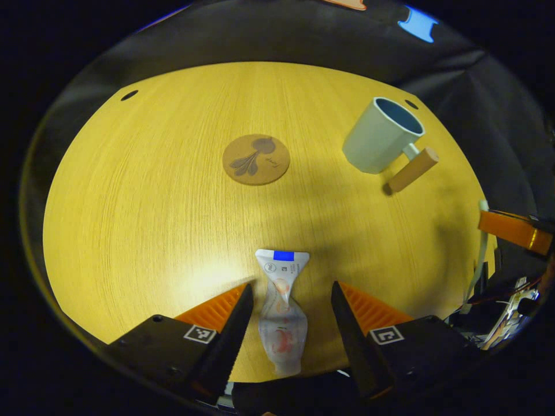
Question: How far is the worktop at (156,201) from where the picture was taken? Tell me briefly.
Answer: 187 mm, roughly.

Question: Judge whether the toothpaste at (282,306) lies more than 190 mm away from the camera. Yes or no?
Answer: no

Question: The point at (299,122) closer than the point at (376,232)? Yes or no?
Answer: no

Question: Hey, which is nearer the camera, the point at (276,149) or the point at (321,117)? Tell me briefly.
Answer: The closer one is the point at (276,149).

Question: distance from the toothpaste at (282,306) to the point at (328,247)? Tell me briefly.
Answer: Somewhere around 87 mm.

